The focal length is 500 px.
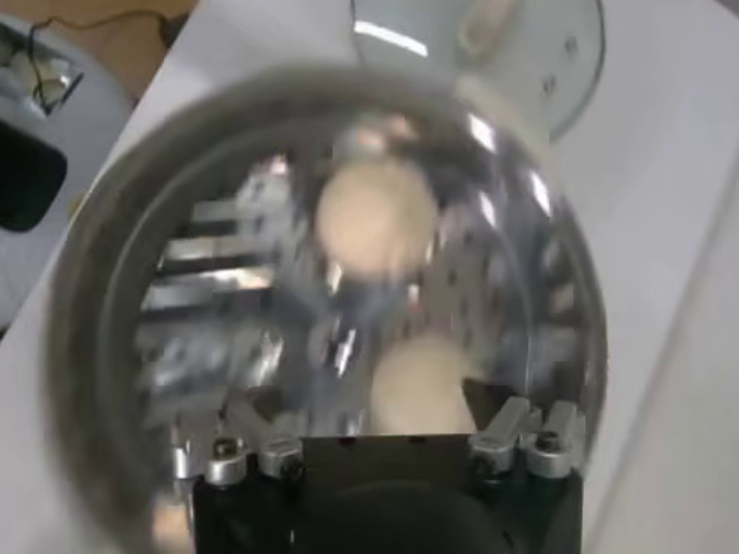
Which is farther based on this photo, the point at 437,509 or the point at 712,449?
the point at 712,449

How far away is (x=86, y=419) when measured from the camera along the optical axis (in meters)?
0.260

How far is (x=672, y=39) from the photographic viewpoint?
54.8 centimetres

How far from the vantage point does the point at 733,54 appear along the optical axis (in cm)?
56.1

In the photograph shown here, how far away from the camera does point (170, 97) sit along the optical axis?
45.7 cm

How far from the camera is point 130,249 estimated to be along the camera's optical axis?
285 millimetres

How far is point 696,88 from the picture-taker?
1.805 feet

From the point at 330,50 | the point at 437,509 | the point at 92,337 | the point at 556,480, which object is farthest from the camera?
the point at 330,50

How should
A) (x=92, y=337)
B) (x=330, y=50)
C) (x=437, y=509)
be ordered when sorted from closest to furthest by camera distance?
1. (x=437, y=509)
2. (x=92, y=337)
3. (x=330, y=50)

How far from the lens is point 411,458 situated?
0.149m

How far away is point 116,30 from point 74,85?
1.069ft

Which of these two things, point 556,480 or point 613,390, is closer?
point 556,480

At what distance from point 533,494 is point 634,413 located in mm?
460

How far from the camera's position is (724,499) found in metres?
0.529

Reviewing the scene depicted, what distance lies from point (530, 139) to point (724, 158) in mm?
229

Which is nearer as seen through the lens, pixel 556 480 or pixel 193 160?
pixel 556 480

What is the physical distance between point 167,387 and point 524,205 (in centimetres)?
24.8

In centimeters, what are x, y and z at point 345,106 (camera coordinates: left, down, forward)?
(1.5, -10.4, 30.5)

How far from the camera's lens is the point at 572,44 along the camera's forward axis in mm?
524

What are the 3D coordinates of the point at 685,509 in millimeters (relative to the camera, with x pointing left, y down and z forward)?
(-336, 247, 528)

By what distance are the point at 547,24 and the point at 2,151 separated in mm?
868

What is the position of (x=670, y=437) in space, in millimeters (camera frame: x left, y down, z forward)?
(-318, 169, 527)

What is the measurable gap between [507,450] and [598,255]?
42.3cm
